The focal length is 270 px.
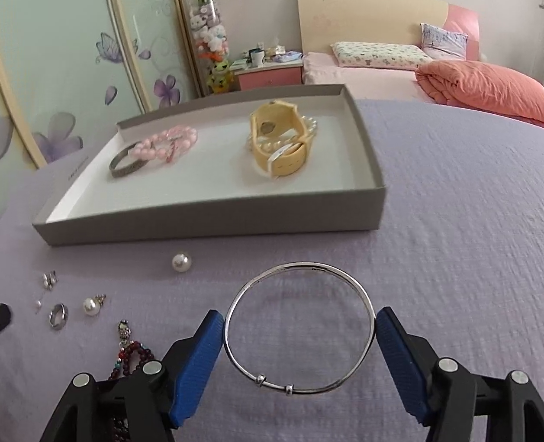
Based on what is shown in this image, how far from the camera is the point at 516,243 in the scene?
133mm

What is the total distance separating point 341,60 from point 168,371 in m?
1.77

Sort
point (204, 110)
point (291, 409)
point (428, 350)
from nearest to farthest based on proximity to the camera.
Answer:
point (428, 350) → point (291, 409) → point (204, 110)

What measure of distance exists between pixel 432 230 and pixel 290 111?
0.542 feet

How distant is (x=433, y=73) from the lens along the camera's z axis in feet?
3.31

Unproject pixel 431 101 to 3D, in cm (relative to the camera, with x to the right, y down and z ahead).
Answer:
(73.6, -59.6, 101.7)

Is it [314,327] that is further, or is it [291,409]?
[314,327]

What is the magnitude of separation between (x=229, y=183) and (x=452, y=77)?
112.9 centimetres

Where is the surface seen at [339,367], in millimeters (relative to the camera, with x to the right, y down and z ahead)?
(31, 70, 110)

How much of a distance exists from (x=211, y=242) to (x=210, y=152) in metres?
0.12

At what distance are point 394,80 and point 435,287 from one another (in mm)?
1470

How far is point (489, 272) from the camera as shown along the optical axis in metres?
0.12

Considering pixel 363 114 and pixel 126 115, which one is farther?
pixel 126 115

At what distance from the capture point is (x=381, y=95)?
106.2cm

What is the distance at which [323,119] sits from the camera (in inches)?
10.98

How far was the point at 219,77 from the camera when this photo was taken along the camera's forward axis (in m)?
1.80

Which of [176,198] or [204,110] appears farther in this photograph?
[204,110]

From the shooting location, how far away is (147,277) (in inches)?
6.60

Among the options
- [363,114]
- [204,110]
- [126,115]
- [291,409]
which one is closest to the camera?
[291,409]

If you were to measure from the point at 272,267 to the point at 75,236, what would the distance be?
187mm

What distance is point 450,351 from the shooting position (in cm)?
10.1

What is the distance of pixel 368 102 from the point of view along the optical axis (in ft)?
1.03

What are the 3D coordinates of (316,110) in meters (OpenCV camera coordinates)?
(0.049, -0.131, 0.294)
